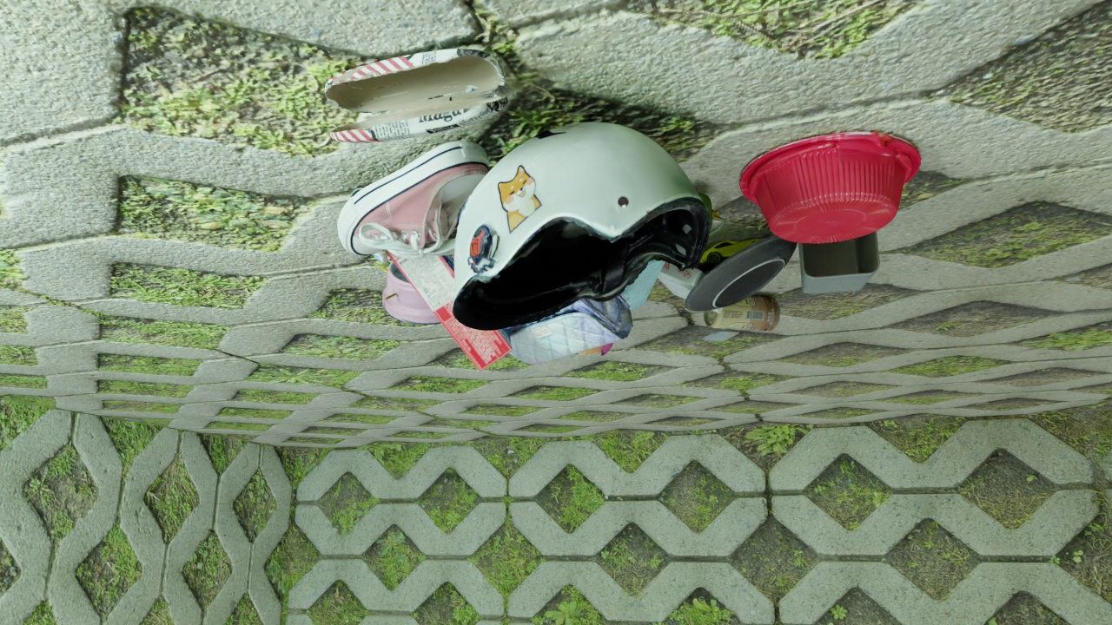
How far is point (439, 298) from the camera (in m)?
1.004
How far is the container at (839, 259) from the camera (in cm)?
103.0
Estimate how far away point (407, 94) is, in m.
0.657
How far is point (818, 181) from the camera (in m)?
0.856
